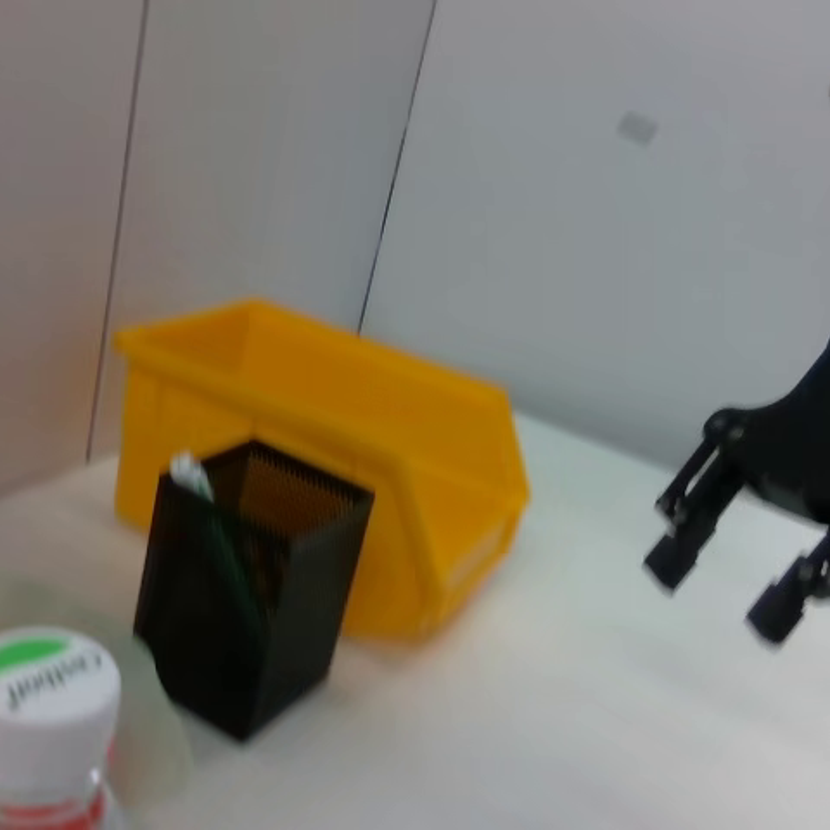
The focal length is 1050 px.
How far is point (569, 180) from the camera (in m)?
0.932
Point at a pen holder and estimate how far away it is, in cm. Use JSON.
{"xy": [249, 569], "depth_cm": 43.7}
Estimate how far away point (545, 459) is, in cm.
85.9
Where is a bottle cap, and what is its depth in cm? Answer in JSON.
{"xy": [38, 690], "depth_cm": 21.0}
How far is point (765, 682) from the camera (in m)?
0.614
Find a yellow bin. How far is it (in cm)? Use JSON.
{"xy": [407, 427], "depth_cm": 64.7}
